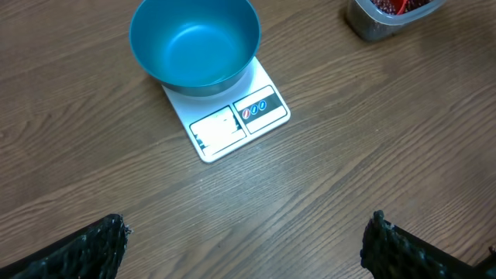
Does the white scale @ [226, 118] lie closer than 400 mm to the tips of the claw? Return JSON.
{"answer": true}
